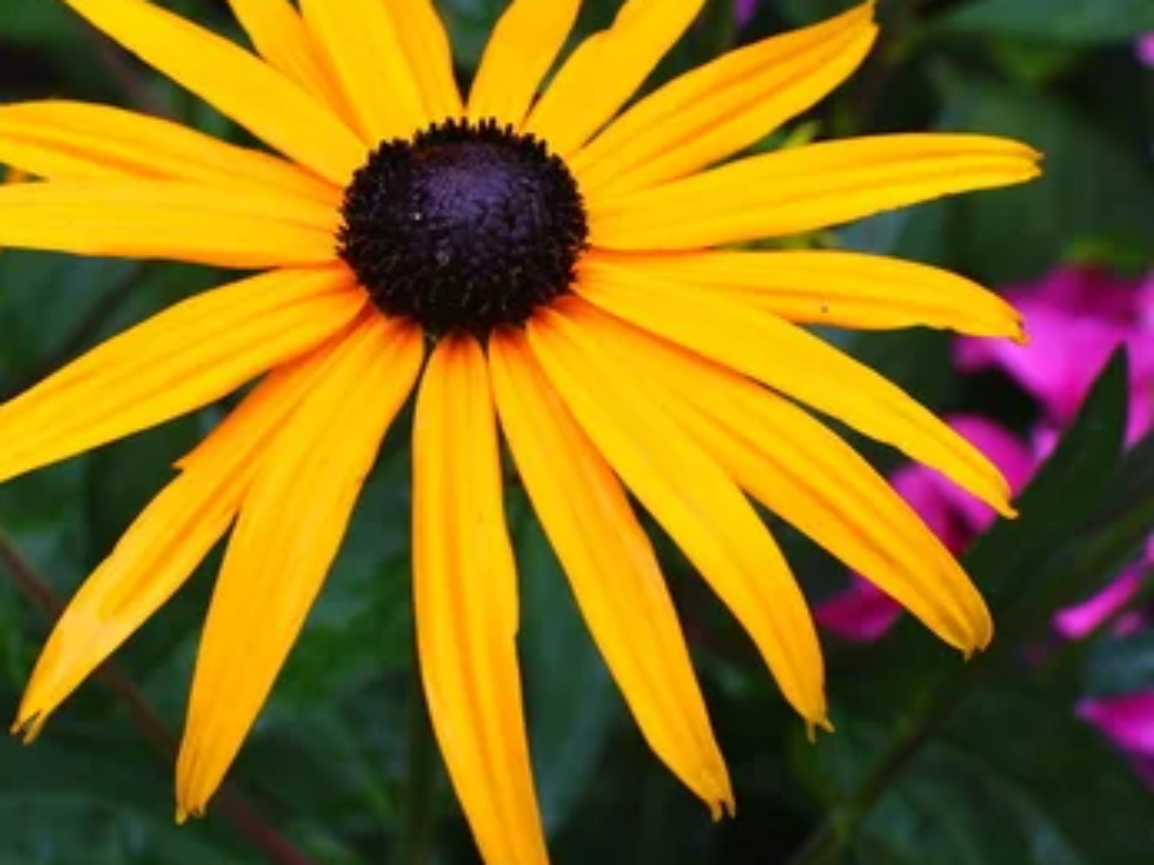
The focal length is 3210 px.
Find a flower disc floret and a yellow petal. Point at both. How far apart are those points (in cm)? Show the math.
Flower disc floret: pixel (463, 227), depth ≈ 21.3 cm
Yellow petal: pixel (473, 630), depth ≈ 20.0 cm
Offset across the image ≈ 2.5 cm
Depth offset = 21.3 - 20.0 = 1.3 cm
Straight-line distance = sqrt(offset across the image^2 + depth offset^2) = sqrt(2.5^2 + 1.3^2) = 2.8 cm
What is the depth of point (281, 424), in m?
0.208
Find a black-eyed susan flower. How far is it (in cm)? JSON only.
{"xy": [483, 331], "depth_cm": 21.5}
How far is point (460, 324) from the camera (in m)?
0.215
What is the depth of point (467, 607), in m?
0.201
